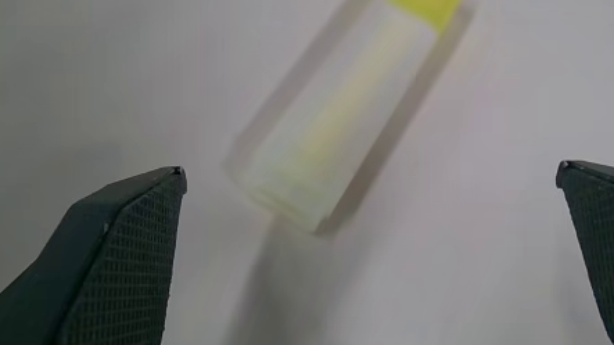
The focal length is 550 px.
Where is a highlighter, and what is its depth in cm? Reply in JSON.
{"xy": [352, 94], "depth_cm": 15.3}
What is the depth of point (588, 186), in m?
0.089
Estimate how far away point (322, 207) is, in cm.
13.8
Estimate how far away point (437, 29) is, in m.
0.172
